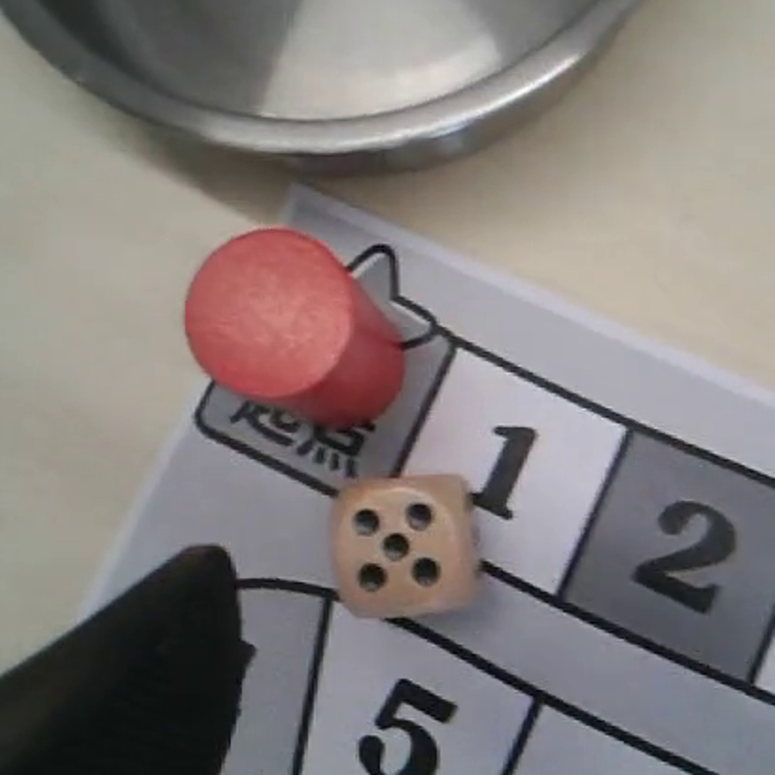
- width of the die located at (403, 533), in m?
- 0.030 m
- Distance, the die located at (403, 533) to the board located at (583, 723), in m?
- 0.064 m
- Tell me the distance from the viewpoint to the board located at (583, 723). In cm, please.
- 21.4 cm
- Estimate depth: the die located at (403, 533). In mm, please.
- 195 mm
